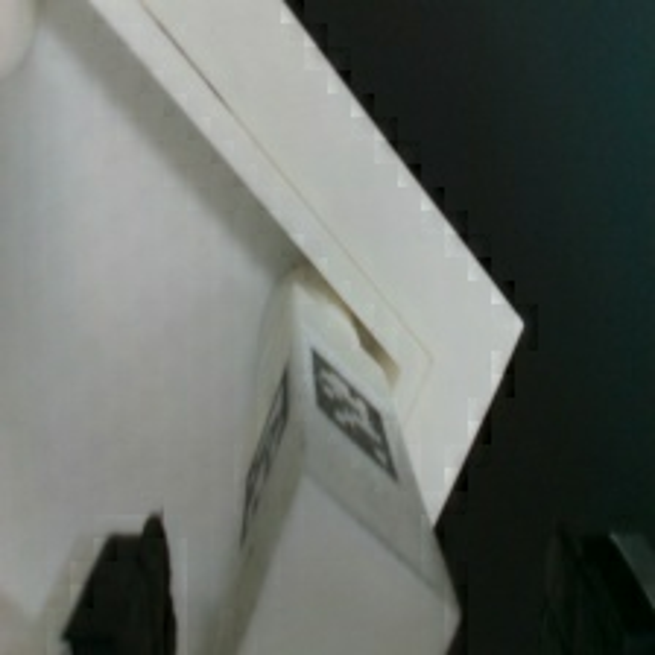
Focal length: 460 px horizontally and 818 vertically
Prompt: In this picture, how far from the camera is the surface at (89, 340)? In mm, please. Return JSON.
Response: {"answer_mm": 157}

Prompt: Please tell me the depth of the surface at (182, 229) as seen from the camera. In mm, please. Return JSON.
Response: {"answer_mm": 153}

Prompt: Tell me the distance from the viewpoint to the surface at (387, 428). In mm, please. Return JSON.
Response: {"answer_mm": 112}

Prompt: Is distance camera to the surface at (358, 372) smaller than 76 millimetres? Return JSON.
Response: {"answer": false}

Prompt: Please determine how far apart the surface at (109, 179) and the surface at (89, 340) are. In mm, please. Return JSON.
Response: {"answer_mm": 32}

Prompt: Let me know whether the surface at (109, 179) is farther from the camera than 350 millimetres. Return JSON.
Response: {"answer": false}

